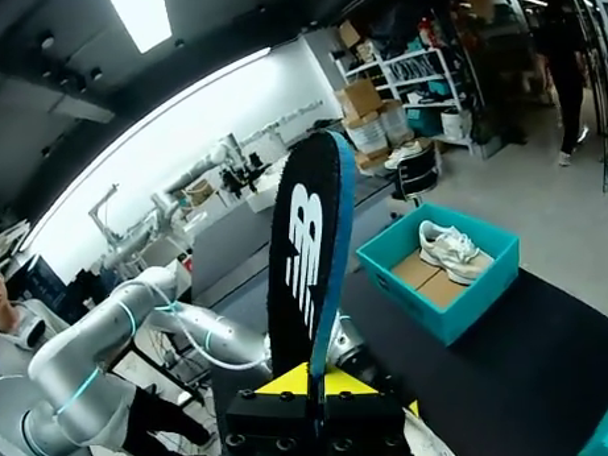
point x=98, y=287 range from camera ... 380 cm
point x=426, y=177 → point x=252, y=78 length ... 381 cm
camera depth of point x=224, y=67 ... 388 cm
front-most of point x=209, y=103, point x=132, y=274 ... Point x=132, y=274
